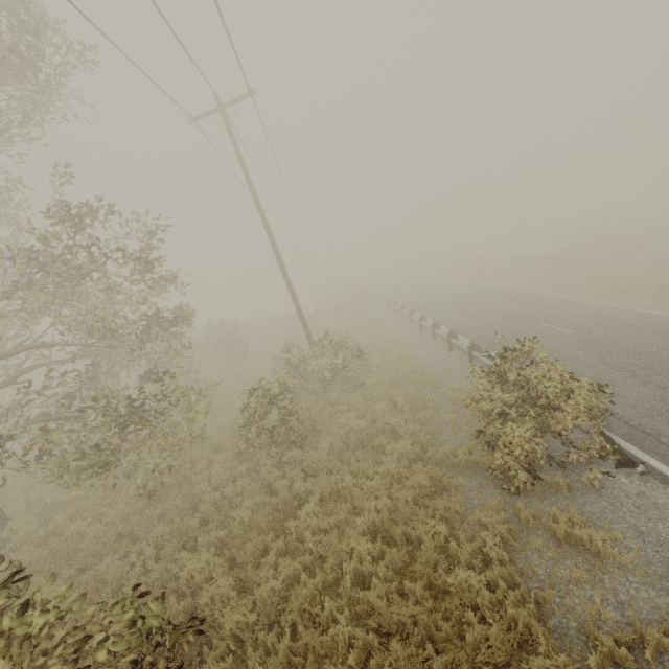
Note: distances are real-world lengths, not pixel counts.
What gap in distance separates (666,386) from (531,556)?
253 inches

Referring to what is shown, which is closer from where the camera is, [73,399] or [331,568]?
[331,568]

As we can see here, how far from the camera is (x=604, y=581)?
4.90 metres

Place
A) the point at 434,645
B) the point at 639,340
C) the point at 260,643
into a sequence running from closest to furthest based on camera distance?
the point at 434,645, the point at 260,643, the point at 639,340

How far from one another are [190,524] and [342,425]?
478 centimetres

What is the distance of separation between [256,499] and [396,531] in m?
3.62

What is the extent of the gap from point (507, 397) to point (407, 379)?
6.67 m

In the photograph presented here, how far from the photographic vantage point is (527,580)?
520 centimetres

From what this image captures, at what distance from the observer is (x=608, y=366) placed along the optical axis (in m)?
10.1

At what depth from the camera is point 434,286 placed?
99.0ft

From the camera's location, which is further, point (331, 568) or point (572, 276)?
point (572, 276)

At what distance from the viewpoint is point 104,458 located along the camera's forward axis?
829 centimetres

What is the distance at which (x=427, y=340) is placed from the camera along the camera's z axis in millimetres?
17281

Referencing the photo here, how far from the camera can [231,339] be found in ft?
68.7

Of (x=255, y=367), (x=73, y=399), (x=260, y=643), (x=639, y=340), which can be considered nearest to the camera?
(x=260, y=643)

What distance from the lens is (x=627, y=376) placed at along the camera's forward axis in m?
9.32

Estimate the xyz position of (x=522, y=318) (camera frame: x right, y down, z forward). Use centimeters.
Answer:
(906, -78, 1616)

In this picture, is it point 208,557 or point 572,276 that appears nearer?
point 208,557

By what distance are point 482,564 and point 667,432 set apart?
17.0 ft

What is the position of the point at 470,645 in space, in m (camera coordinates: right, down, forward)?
(1.86, 4.25, 4.57)

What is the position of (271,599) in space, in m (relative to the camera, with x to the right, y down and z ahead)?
(-1.05, 4.40, 5.55)
